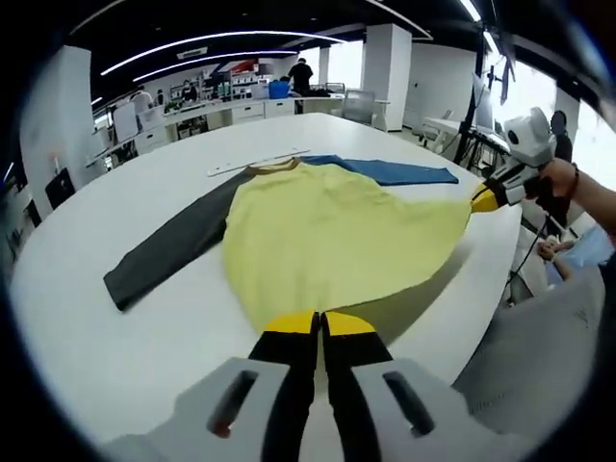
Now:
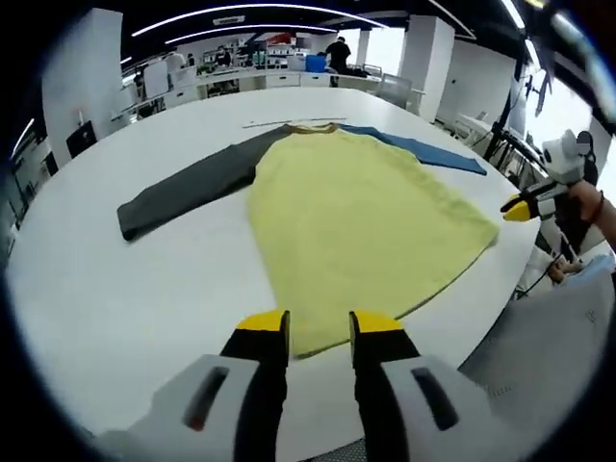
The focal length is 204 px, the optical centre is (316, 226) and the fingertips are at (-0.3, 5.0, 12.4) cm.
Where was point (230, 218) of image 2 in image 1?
[209, 275]
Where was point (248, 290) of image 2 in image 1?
[232, 335]
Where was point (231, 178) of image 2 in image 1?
[205, 234]
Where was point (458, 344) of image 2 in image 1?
[448, 362]
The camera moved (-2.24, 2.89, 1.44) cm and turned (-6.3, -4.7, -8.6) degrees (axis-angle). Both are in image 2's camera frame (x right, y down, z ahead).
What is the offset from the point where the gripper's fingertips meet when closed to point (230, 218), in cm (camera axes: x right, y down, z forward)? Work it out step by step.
Match in image 1: (209, 275)
Lens distortion: too large to triangulate
Depth by eye ≈ 23.0 cm
Right of the camera ≈ -10.4 cm
Down from the camera ≈ -1.0 cm
From the fingertips = (right, down, depth) − fingertips = (-10.4, -1.0, 23.0) − (-0.3, 5.0, 12.4) = (-10.1, -6.0, 10.6) cm
If I closed now, would that point be between the fingertips? no
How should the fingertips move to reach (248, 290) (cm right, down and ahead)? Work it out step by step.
Match in image 1: (232, 335)
Lens distortion: too large to triangulate
Depth by eye ≈ 17.2 cm
Right of the camera ≈ -6.2 cm
Down from the camera ≈ 5.8 cm
From the fingertips = (right, down, depth) − fingertips = (-6.2, 5.8, 17.2) − (-0.3, 5.0, 12.4) = (-5.9, 0.8, 4.8) cm
If I closed now, would that point be between the fingertips? no
